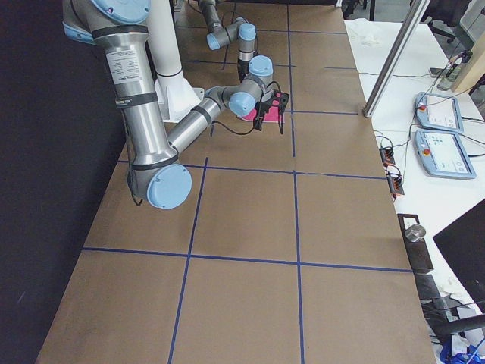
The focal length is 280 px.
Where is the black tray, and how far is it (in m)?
(417, 255), 1.061 m
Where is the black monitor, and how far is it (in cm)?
(461, 245), 89.0 cm
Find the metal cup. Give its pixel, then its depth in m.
(416, 232), 1.096 m
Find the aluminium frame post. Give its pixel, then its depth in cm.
(414, 14), 102.3 cm
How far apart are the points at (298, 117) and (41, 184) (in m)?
1.14
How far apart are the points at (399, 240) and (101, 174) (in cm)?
131.2
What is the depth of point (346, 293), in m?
0.95
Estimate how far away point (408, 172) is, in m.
1.37
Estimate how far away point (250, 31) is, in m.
1.27
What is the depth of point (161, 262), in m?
1.01
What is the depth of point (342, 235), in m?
1.07
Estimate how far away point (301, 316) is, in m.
0.91
